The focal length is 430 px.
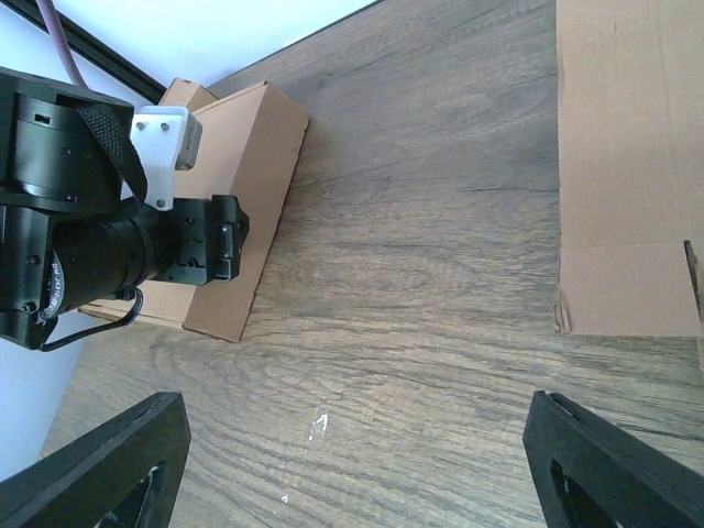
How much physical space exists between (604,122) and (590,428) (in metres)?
0.240

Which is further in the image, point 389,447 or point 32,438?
point 32,438

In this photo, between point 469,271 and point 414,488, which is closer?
point 414,488

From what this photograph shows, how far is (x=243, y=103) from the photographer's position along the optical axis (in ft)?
1.488

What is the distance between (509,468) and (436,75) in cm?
31.7

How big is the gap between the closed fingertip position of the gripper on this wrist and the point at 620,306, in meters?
0.172

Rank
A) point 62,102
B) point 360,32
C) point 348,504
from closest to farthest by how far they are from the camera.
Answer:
point 62,102 < point 348,504 < point 360,32

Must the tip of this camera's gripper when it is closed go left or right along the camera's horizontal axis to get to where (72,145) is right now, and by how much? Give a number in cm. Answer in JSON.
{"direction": "left", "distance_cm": 13.7}

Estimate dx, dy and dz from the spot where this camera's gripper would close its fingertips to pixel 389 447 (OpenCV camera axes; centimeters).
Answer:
(2.5, 8.5, 18.4)

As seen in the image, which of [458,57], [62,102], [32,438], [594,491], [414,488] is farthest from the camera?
[32,438]

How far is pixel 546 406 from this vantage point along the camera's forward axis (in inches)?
3.59

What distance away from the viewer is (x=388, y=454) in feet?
0.912

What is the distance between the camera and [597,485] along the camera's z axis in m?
0.076

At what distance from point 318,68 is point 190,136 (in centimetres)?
24.9

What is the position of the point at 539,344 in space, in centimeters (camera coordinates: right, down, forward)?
(10.9, 4.6, 24.5)

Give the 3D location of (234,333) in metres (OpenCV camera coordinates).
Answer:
(-0.110, 0.067, 0.410)

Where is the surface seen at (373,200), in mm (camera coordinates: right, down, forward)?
(20, -55, 372)

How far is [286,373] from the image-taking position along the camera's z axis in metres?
0.361

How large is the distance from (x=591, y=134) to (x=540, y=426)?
225mm

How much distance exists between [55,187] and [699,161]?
1.079 ft

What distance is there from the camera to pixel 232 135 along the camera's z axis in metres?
0.444

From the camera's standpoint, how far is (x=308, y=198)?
43.0 centimetres

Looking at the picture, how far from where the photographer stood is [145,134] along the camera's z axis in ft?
0.999

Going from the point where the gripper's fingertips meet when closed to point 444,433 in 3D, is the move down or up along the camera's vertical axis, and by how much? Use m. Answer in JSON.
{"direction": "down", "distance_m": 0.069}

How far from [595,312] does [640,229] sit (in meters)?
0.057

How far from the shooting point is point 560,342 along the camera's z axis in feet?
0.784

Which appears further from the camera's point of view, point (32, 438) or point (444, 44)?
point (32, 438)
